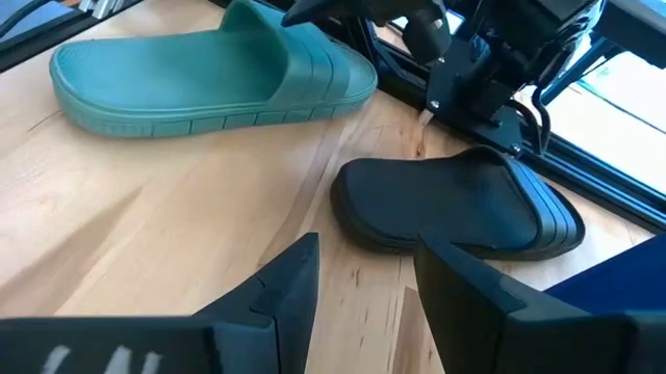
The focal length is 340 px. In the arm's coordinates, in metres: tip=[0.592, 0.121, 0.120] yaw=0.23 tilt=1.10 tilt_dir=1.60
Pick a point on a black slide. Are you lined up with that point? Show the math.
Black slide: at (457, 203)
Going straight down, the gripper lands at: (272, 349)
Offset right in the image ≈ 0.145 m
Offset up in the image ≈ 0.129 m
Image right, in the arm's axes = (cos(yaw), sin(yaw)) = (cos(0.23), sin(0.23)) = (0.974, 0.228)
Image up, in the arm's axes = (-sin(yaw), cos(yaw)) = (-0.228, 0.974)
Move = offset right * image right + offset up * image up = 0.145 * (0.974, 0.228) + 0.129 * (-0.228, 0.974) = (0.112, 0.159) m
Goal = tip + move = (0.592, 0.121) + (0.112, 0.159) = (0.704, 0.280) m
Distance to move = sqrt(0.112^2 + 0.159^2) = 0.194 m
Lined up (within 0.02 m)? 0.194 >= 0.02, so no
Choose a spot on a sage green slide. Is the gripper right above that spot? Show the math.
Sage green slide: at (208, 68)
Going straight down, the gripper lands at: (272, 349)
Offset right in the image ≈ -0.091 m
Offset up in the image ≈ 0.215 m
Image right, in the arm's axes = (cos(yaw), sin(yaw)) = (cos(0.23), sin(0.23)) = (0.974, 0.228)
Image up, in the arm's axes = (-sin(yaw), cos(yaw)) = (-0.228, 0.974)
Move = offset right * image right + offset up * image up = -0.091 * (0.974, 0.228) + 0.215 * (-0.228, 0.974) = (-0.138, 0.189) m
Goal = tip + move = (0.592, 0.121) + (-0.138, 0.189) = (0.454, 0.310) m
Distance to move = sqrt((-0.138)^2 + 0.189^2) = 0.234 m
Lined up (within 0.02 m)? 0.234 >= 0.02, so no
